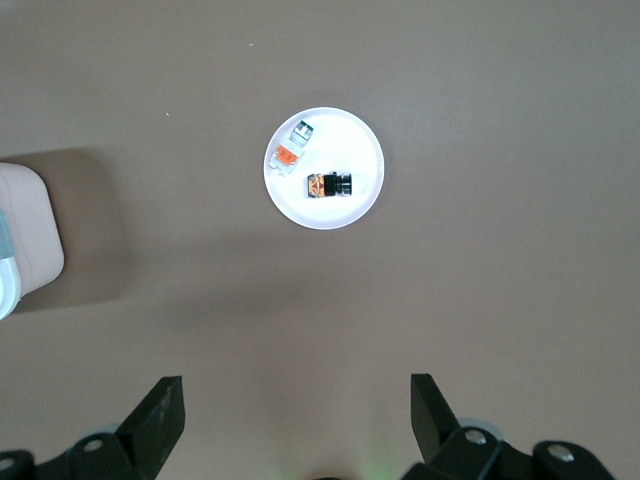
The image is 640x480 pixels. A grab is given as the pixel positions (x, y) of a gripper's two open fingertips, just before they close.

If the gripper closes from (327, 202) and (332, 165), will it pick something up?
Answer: Yes

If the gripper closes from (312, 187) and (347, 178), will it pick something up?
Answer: No

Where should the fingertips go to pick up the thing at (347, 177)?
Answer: [[329, 164], [330, 201]]

